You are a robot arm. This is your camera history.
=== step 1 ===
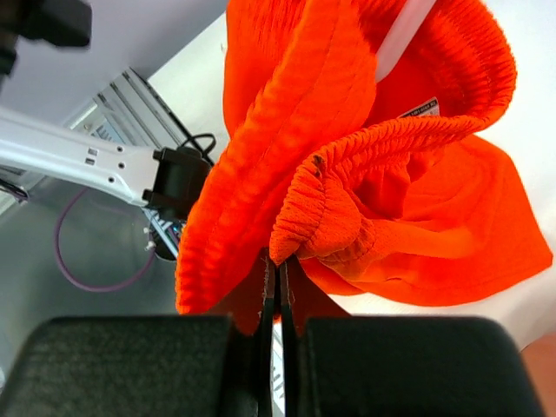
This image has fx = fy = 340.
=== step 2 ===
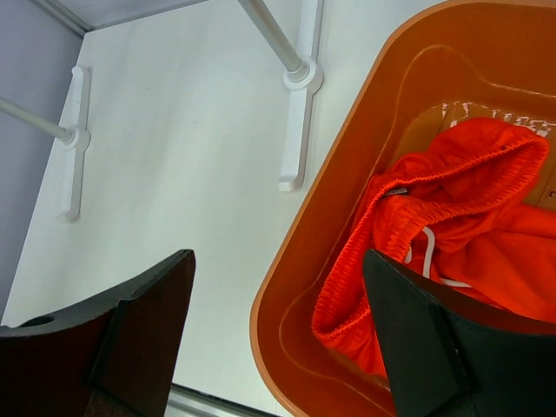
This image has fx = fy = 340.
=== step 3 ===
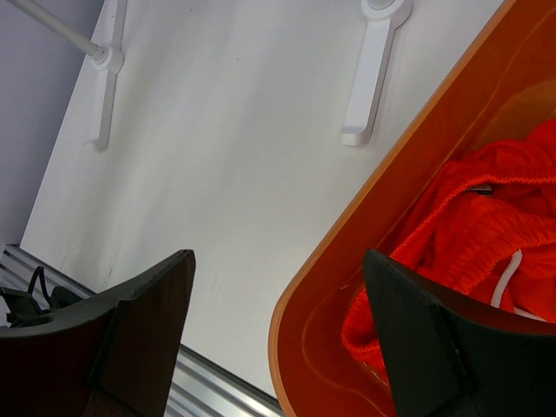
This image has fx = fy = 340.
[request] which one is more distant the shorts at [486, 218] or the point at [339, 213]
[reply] The point at [339, 213], I'd say.
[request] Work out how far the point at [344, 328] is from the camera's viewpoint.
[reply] I'd estimate 28.1 centimeters.
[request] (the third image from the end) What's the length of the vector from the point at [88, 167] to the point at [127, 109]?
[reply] Around 29.5 centimeters, point to point.
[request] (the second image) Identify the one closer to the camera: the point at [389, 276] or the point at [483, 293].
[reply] The point at [389, 276], it seems.
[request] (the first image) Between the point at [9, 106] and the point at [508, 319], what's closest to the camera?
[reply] The closer one is the point at [508, 319].
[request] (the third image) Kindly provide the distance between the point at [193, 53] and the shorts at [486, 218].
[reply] That's roughly 51.9 centimeters.
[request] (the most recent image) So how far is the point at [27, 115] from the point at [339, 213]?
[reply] Just about 67.1 centimeters.
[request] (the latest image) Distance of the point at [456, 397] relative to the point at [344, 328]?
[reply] The distance is about 21.6 centimeters.
